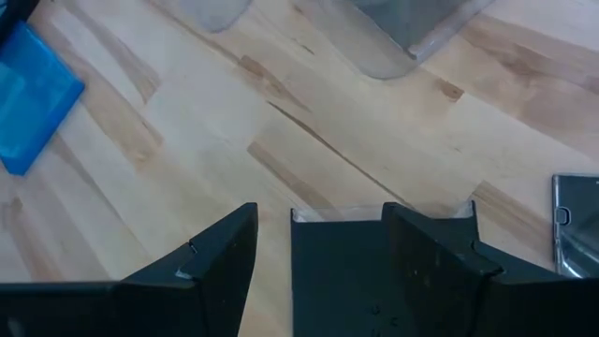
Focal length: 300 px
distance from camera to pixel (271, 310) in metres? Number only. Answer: 0.228
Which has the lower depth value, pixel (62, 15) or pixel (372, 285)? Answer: pixel (372, 285)
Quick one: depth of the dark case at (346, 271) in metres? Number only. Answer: 0.206
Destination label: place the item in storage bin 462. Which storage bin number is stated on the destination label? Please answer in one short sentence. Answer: The label states storage bin 462.
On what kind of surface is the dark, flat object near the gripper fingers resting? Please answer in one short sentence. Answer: It is resting on a wooden surface.
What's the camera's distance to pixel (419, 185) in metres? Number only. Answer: 0.208
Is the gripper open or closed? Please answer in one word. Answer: Open
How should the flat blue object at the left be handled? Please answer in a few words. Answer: Grip it gently by its edges.
